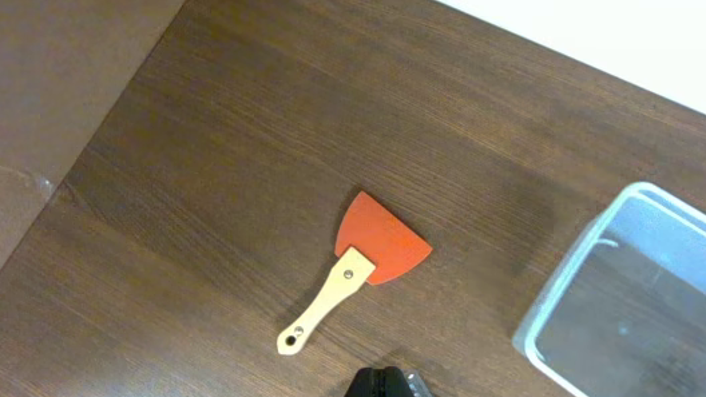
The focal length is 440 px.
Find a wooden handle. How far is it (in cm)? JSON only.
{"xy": [353, 268], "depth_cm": 45.0}
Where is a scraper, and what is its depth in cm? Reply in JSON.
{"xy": [380, 249], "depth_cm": 45.8}
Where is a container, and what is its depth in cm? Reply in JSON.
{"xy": [666, 326], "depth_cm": 43.9}
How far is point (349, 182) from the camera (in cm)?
48.8
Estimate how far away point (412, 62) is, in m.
0.517
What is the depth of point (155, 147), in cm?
50.9
